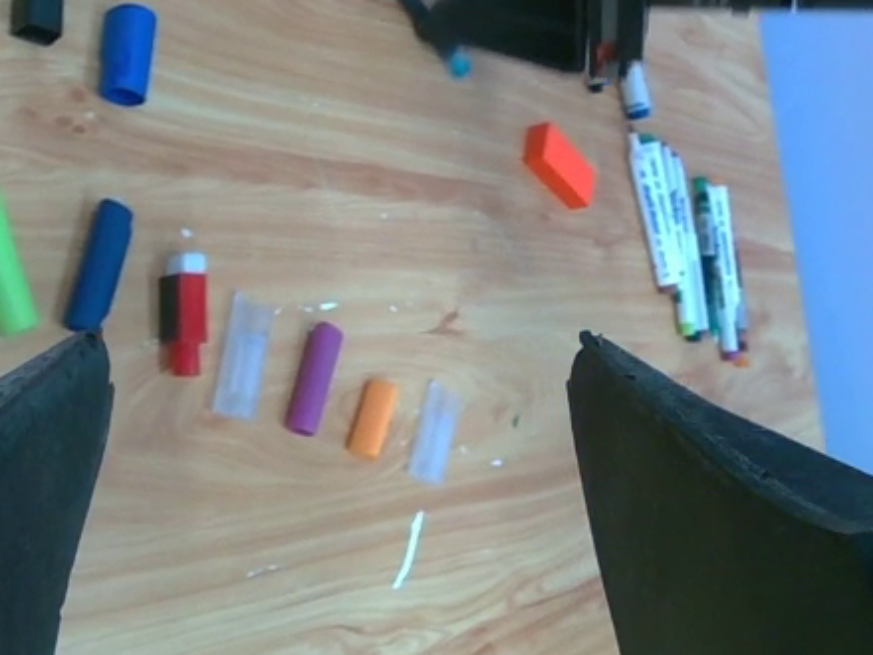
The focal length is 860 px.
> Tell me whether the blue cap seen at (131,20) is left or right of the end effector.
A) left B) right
A)
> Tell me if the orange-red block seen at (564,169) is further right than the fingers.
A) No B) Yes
B)
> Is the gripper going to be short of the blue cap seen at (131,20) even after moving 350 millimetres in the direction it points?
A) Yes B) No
B)
